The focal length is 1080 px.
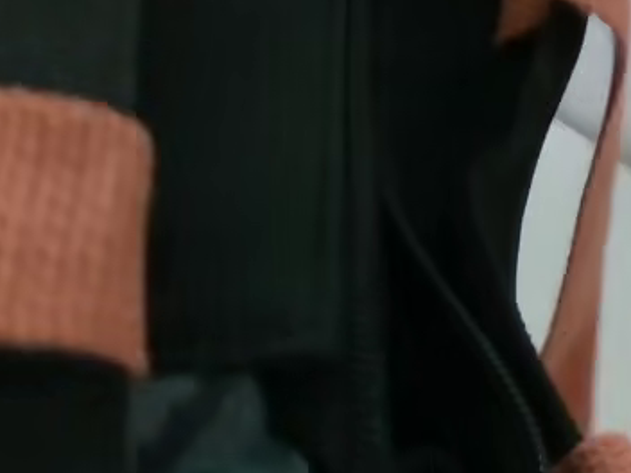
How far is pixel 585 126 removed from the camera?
0.662 meters

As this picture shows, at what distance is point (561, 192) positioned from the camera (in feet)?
1.877

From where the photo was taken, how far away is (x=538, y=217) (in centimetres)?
54.8

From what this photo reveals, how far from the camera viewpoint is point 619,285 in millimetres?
524
